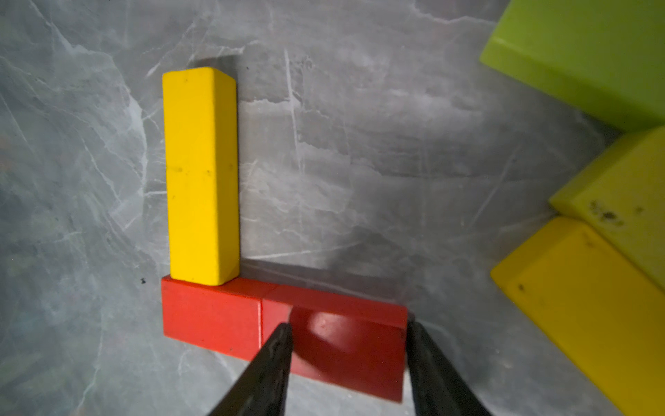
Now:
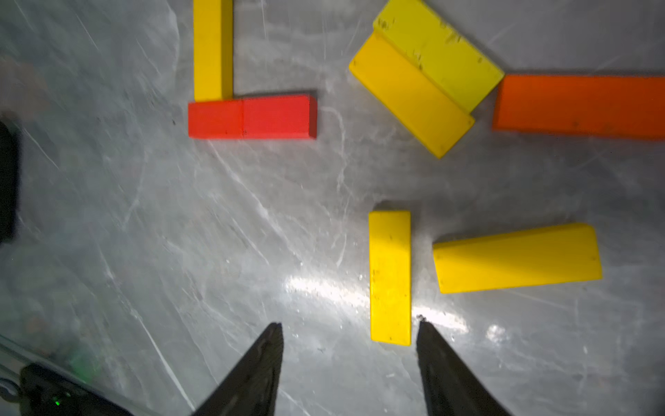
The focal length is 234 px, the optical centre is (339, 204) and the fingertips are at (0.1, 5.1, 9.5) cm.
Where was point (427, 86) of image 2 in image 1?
out of view
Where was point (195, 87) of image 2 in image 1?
[170, 253]
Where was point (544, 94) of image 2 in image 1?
out of view
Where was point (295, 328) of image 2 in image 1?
out of view
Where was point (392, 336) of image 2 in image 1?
out of view
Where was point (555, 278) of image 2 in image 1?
out of view
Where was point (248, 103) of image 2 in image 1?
[272, 300]
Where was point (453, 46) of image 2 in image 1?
out of view
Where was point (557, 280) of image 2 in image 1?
out of view
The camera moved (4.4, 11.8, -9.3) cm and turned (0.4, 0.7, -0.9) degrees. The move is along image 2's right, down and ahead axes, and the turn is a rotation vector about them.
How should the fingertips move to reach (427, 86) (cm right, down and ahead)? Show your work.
Same point in image 1: out of view, so can't triangulate
Estimated depth ≈ 15.5 cm
Right of the camera ≈ 5.9 cm
Down from the camera ≈ -7.3 cm
From the fingertips = (right, down, depth) - fingertips = (5.9, -7.3, 15.5) - (0.1, 5.1, 9.5) = (5.8, -12.4, 6.0) cm
Between the fingers? no
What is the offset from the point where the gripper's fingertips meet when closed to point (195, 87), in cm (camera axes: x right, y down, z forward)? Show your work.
Same point in image 1: (170, 253)
Lens distortion: small
Corrected for the turn = (170, 253) rotated by (-0.4, -0.7, 0.9) degrees = (165, 252)
Parallax in y = 252 - 87 = 165 px
Pixels from centre = 252 - 204 = 48 px
Depth = (focal length × move down - pixels from centre × move ahead) / parallax = (234 × 11.8 - 48 × (-9.3)) / 165 = (2761.2 - (-446.4)) / 165 = 3207.6 / 165 = 19.4 cm
Right of the camera ≈ -12.0 cm
Down from the camera ≈ -9.1 cm
From the fingertips = (right, down, depth) - fingertips = (-12.0, -9.1, 19.4) - (0.1, 5.1, 9.5) = (-12.1, -14.2, 9.9) cm
Between the fingers? no
